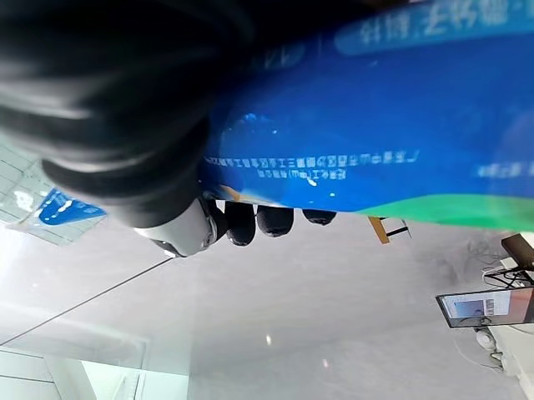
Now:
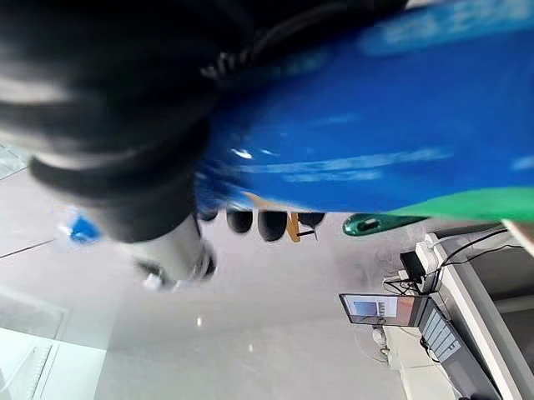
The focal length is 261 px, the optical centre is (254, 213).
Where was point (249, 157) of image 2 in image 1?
moved
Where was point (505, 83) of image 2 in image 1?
out of view
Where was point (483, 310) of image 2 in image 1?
out of view
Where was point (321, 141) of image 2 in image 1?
moved
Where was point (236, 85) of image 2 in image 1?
moved
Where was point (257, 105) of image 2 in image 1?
moved
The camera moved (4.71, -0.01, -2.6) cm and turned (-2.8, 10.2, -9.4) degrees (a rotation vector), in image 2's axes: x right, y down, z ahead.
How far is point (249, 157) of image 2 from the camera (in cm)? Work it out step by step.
Same point in image 1: it moved, so can't triangulate
Depth ≈ 9.0 cm
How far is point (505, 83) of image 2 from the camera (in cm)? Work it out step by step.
Same point in image 1: out of view, so can't triangulate
Depth ≈ 5.4 cm
